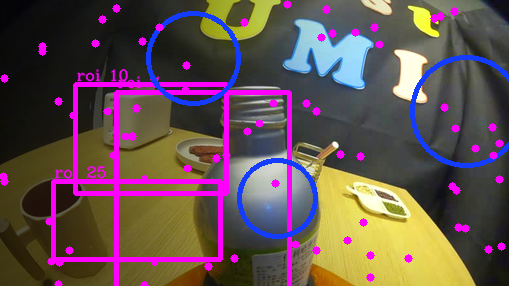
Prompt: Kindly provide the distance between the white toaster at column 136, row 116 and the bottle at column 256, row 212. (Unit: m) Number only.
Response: 0.576

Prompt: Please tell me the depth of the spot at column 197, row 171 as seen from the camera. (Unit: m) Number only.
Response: 0.464

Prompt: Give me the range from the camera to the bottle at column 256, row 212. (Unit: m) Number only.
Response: 0.075

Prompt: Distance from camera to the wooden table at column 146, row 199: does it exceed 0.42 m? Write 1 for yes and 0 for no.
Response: 0

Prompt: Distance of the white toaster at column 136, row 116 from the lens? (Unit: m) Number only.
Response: 0.533

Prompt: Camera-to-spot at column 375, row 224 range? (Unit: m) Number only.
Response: 0.336

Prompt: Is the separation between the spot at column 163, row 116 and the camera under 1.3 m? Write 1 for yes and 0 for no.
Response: 1

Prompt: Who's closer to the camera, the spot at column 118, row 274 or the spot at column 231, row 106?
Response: spot at column 231, row 106

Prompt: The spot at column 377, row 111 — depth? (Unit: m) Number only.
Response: 0.661

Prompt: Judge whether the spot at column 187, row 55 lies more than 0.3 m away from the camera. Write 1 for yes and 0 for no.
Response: 1

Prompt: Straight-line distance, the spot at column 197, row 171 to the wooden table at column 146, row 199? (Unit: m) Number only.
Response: 0.155

